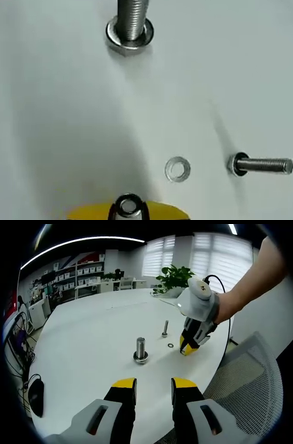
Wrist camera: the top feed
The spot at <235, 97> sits 15.1 centimetres from the camera.
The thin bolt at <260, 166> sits 9.9 centimetres from the camera.
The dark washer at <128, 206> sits 11.7 centimetres from the camera.
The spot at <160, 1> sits 16.4 centimetres from the camera.
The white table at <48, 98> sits 12.5 centimetres from the camera.
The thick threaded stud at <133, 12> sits 10.2 centimetres from the camera.
